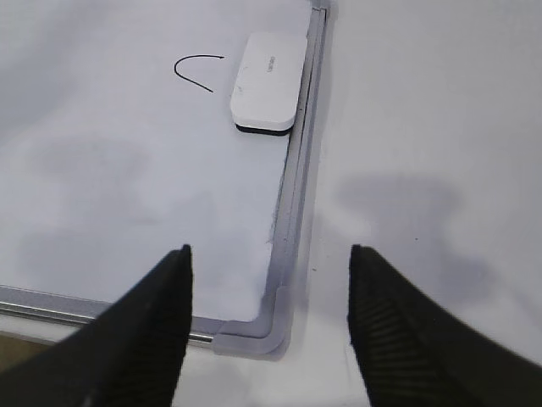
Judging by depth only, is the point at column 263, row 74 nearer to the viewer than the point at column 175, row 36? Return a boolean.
True

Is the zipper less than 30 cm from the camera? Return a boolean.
I'd need a view that shows the zipper, and this one doesn't.

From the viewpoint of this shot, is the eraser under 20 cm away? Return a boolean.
False

